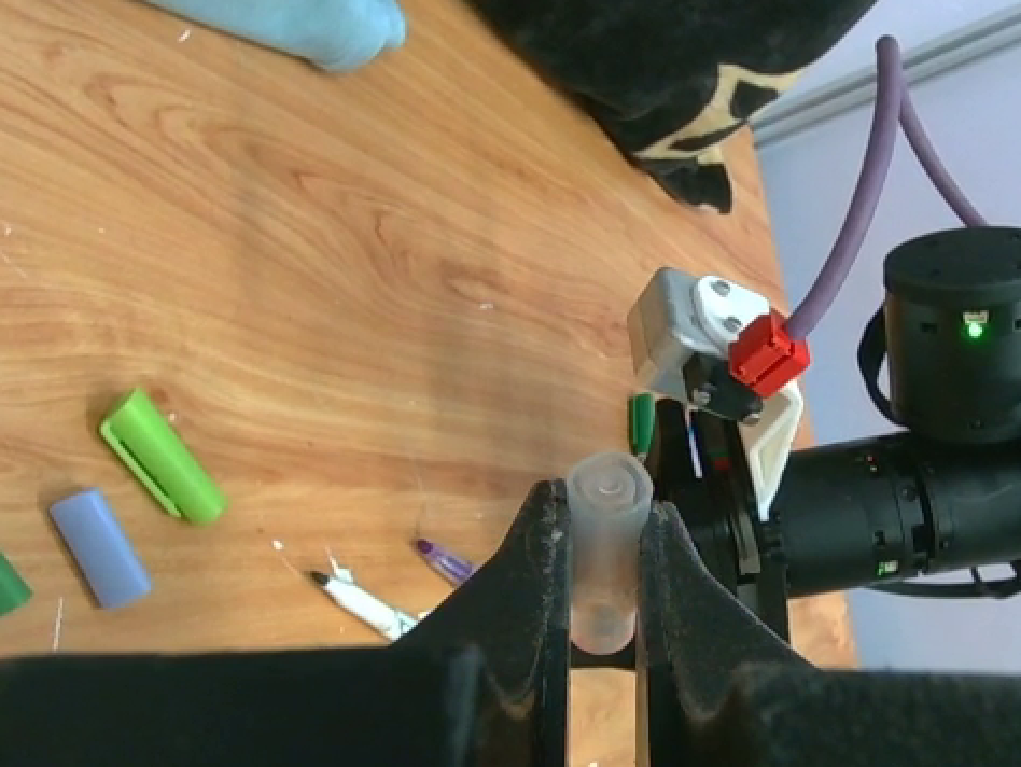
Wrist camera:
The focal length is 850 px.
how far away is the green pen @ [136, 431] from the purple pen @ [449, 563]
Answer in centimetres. 13.0
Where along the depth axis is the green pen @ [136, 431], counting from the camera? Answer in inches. 8.8
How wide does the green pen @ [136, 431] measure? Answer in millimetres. 15
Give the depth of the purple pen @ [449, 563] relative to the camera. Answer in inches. 12.7
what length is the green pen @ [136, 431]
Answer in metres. 0.040
